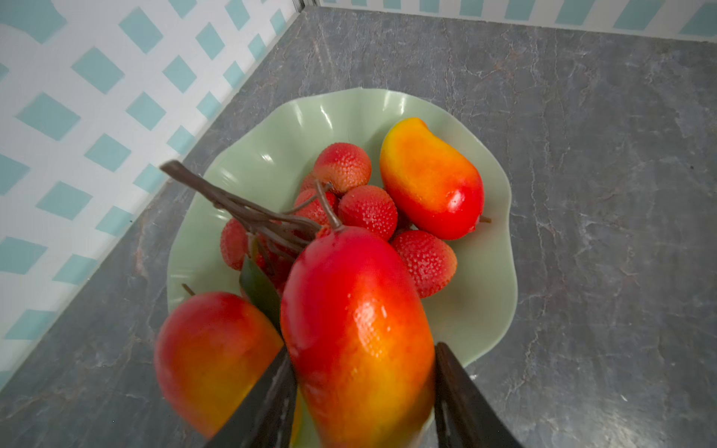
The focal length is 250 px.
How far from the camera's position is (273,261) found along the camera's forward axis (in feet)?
0.45

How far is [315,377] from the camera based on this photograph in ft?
0.25

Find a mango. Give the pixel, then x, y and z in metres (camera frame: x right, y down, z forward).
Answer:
[357, 329], at (-0.002, 0.031, 0.073)

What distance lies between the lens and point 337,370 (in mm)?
73

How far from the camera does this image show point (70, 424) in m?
0.20

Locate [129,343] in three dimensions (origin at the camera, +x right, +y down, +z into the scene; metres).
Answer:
(-0.209, 0.106, 0.223)

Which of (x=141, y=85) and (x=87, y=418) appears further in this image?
(x=141, y=85)

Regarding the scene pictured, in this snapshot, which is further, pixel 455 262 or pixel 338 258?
pixel 455 262

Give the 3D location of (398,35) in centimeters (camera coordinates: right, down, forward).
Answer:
(4.6, -21.9, 32.3)

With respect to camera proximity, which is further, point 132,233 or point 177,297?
point 132,233

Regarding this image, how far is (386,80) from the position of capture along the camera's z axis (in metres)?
0.29

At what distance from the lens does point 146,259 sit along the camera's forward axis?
0.26m

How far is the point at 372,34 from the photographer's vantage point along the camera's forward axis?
0.34 meters

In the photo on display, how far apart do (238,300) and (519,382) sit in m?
0.18

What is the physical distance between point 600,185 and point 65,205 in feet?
1.66

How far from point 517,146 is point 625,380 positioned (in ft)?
0.57

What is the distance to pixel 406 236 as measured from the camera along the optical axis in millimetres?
148

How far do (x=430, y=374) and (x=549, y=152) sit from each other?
0.738 feet

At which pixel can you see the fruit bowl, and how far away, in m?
(484,317), 0.134 m
